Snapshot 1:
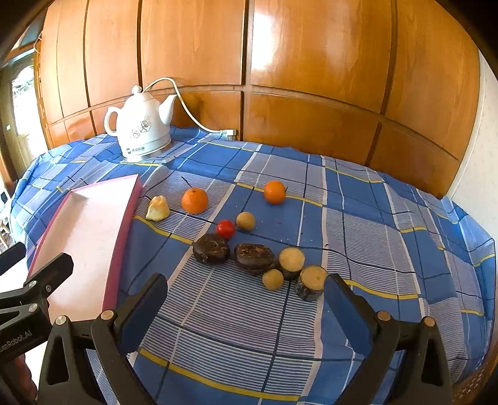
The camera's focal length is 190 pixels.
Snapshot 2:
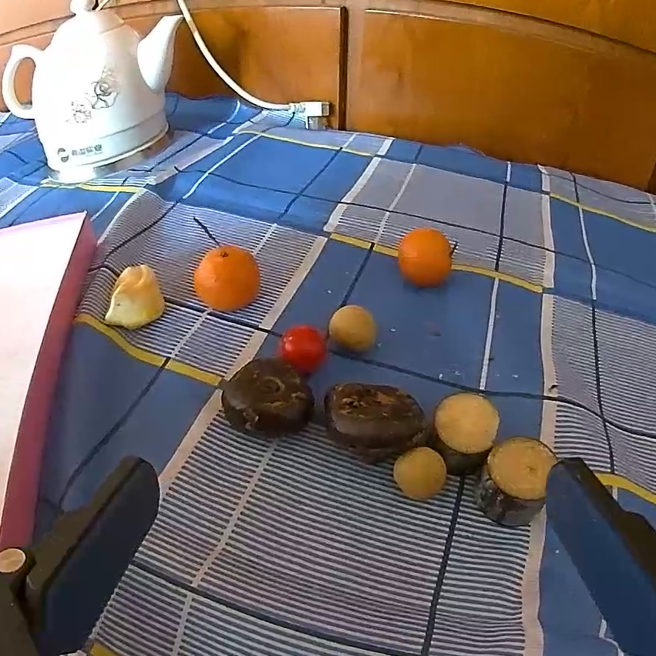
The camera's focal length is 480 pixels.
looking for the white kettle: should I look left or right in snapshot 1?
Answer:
left
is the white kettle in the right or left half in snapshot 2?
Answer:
left
